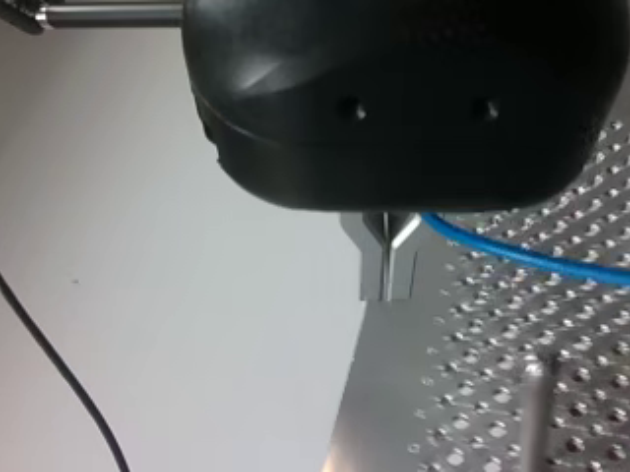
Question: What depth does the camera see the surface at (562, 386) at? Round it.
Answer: 0.33 metres

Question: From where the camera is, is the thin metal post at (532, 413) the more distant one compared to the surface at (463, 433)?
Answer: no

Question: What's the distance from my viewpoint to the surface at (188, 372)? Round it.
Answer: 0.41 metres

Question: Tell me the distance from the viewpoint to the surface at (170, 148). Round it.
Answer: 0.56 metres

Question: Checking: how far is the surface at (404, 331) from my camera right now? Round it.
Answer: 0.38 metres

